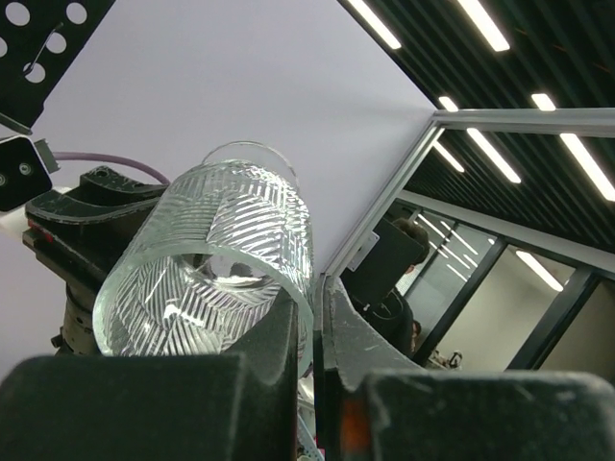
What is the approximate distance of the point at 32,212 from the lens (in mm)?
249

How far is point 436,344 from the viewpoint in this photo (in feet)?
14.439

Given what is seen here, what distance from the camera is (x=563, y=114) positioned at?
0.657m

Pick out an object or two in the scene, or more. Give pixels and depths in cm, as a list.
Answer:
- bowl (215,245): 12.1 cm

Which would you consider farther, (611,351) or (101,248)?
(611,351)

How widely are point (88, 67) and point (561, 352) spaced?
418.2 cm

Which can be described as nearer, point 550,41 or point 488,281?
point 550,41

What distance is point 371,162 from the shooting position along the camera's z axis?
0.918 meters

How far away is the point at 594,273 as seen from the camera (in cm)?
363.4

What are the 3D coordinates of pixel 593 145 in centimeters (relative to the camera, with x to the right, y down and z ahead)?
(179.5, -53.4, 255.5)

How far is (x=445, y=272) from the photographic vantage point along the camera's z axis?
15.474ft

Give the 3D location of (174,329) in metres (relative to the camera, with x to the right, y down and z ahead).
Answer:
(-0.051, 0.038, 0.159)

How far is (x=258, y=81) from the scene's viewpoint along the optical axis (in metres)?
0.789

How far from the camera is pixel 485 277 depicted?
4.358 m

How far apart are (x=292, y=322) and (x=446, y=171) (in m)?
4.530

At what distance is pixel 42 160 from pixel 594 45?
7.673 feet

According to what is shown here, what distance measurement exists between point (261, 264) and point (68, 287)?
230 millimetres
